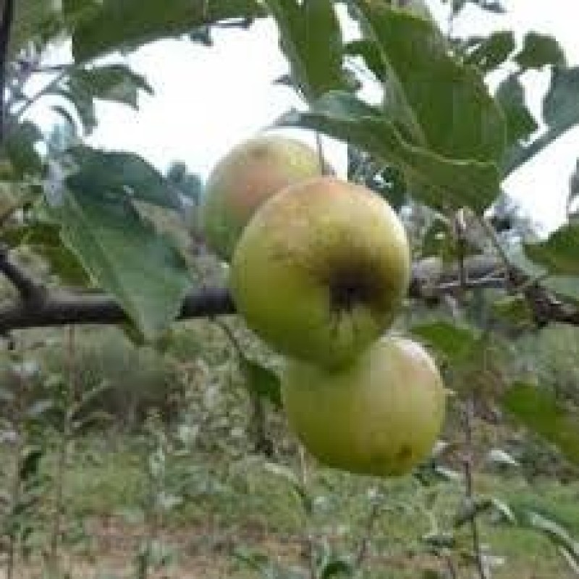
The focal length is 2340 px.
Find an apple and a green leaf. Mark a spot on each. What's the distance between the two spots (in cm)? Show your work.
Apple: at (320, 270), depth ≈ 84.5 cm
Green leaf: at (402, 154), depth ≈ 83.3 cm
Difference in the image plane ≈ 5.0 cm
Depth difference = 84.5 − 83.3 = 1.2 cm
Distance = √(difference in the image plane² + depth difference²) = √(5.0² + 1.2²) = 5.1 cm
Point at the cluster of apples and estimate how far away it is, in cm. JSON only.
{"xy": [326, 303], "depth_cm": 84.1}
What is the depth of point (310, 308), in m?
0.841
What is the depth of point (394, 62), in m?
0.846
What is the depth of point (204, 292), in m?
0.936
